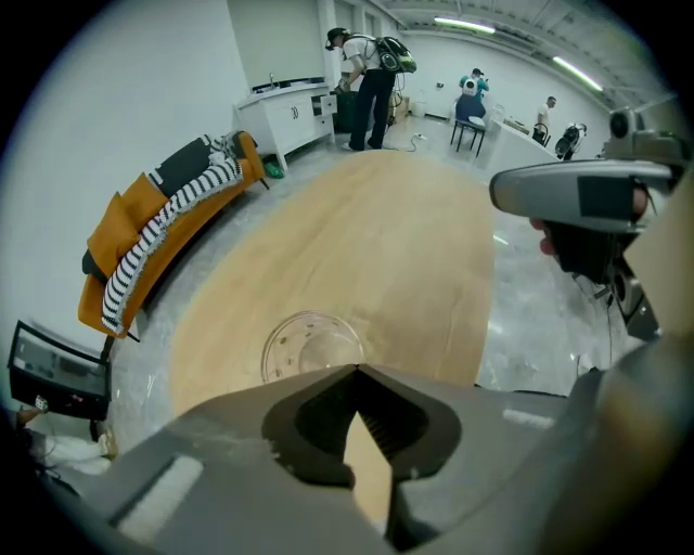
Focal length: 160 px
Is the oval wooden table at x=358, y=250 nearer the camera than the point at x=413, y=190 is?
Yes
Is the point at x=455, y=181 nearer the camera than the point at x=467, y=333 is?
No
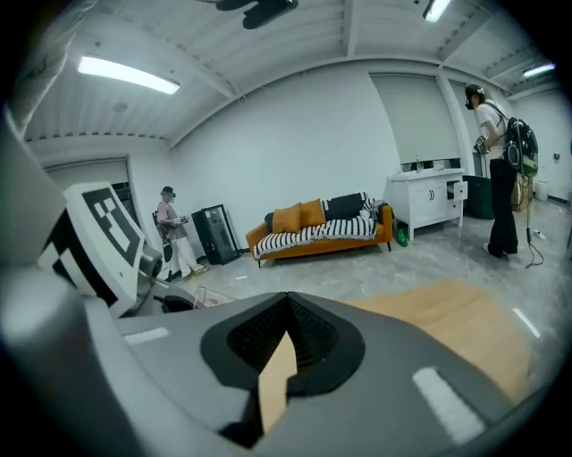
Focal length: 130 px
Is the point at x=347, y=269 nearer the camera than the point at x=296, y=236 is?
Yes
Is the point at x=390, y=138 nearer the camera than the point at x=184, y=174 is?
Yes
